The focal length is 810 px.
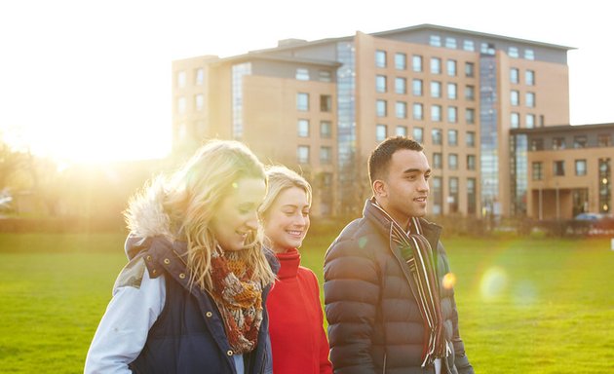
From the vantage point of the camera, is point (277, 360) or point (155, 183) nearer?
point (155, 183)

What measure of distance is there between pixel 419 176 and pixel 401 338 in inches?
41.1

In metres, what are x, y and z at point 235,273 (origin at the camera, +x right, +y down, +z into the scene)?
(-0.31, 0.37, 3.47)

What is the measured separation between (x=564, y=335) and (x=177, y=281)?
41.5 ft

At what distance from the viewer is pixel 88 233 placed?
189ft

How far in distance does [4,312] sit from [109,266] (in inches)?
636

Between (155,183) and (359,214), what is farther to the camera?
(359,214)

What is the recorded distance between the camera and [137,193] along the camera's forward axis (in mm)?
3695

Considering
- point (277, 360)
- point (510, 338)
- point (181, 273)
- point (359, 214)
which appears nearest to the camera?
point (181, 273)

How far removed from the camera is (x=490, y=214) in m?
61.9

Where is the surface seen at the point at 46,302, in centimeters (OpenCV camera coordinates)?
(-652, 289, 2019)

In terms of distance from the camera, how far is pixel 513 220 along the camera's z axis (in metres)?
62.3

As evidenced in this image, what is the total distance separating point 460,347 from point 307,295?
1.32 metres

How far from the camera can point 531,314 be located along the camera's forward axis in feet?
58.3

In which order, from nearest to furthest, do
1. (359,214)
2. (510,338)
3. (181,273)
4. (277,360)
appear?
(181,273)
(277,360)
(510,338)
(359,214)

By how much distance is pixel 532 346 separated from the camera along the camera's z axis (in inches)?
528

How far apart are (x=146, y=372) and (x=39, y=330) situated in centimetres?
1298

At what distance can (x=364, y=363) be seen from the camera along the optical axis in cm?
472

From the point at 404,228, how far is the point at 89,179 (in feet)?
235

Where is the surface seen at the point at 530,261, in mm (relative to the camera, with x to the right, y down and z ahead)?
(10226, 3409, 36906)

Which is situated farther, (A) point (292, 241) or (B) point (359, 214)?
(B) point (359, 214)

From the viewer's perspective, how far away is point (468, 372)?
5.36 m

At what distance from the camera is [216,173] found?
3.38m
